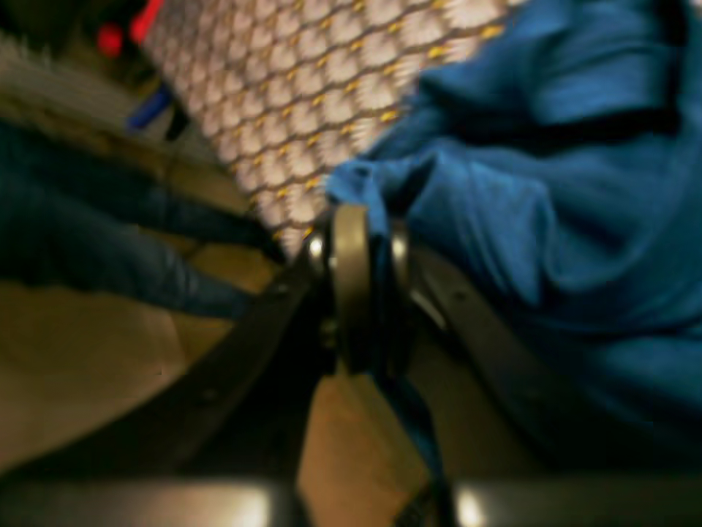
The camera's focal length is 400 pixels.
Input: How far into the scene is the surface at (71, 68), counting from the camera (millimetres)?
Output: 645mm
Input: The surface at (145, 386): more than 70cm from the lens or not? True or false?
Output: true
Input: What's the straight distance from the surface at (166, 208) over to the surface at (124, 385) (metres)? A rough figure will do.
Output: 0.82m
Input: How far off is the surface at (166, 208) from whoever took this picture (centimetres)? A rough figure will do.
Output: 101cm
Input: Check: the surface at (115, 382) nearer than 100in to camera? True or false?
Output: true
